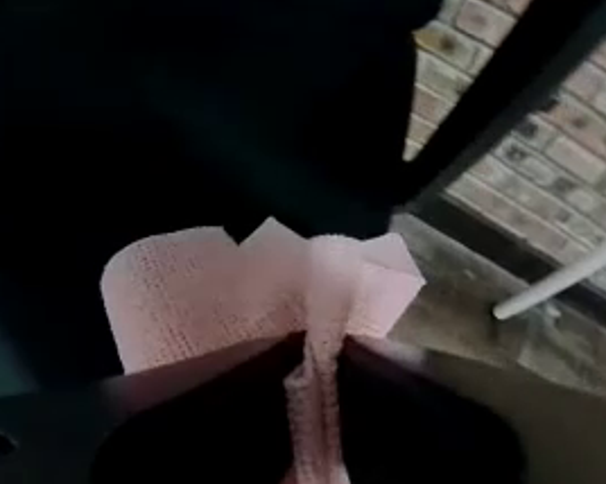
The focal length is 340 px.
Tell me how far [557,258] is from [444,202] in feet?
1.026

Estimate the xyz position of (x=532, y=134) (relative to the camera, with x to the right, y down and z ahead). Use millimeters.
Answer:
(419, -177, 526)

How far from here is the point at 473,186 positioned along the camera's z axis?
669mm

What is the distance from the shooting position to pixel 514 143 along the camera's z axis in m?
0.555

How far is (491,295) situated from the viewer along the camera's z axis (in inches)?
31.56

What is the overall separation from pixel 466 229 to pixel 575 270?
0.954ft

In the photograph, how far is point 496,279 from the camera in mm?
812

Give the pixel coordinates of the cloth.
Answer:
(245, 283)

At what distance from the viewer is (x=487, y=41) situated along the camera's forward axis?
42.3 centimetres

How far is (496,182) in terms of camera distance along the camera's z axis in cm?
63.7

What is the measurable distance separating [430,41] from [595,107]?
319 millimetres

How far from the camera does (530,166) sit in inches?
22.81

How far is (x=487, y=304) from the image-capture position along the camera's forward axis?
2.609 feet

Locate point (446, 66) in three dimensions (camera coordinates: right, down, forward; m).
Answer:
(0.242, -0.284, 0.490)

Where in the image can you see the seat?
(41, 125)
